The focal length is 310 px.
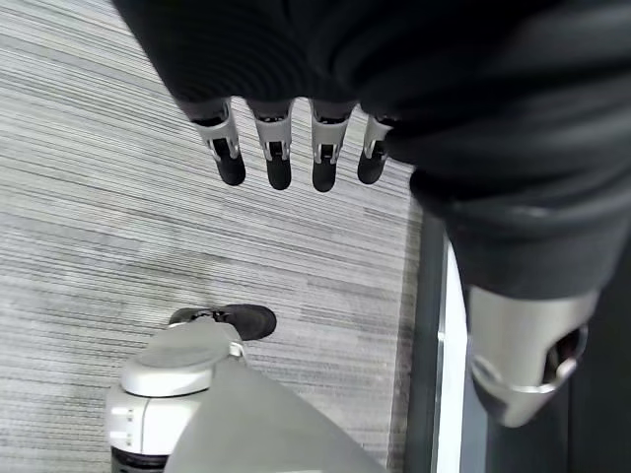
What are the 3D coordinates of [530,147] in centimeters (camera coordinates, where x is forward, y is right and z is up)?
(4.7, 3.2, 1.6)

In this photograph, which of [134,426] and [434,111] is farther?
[134,426]

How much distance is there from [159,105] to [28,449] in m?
0.61

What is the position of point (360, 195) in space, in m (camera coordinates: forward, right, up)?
(0.718, 0.089, 0.137)

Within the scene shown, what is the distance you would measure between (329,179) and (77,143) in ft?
1.89

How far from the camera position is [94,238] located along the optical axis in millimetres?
523

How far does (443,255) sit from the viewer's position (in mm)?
603

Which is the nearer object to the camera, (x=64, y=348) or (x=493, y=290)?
(x=493, y=290)

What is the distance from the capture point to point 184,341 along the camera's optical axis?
0.27 metres

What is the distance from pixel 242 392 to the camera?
0.18 metres

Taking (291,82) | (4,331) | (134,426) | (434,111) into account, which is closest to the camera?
(434,111)

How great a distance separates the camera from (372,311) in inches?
26.99

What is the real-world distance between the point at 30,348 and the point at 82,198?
0.25 meters

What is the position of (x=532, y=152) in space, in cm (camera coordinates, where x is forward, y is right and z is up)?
(4.7, 3.2, 1.6)

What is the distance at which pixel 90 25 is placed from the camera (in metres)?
0.57

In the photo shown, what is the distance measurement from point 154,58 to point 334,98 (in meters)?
0.04

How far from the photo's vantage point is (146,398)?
21.4 cm

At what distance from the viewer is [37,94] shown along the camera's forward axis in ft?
1.72

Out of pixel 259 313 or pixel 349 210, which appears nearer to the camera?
pixel 259 313

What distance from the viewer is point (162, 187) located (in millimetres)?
571

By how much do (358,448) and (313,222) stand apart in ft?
1.81

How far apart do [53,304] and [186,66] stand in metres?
0.59

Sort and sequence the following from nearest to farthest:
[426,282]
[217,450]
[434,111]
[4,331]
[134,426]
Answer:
[434,111] → [217,450] → [134,426] → [4,331] → [426,282]
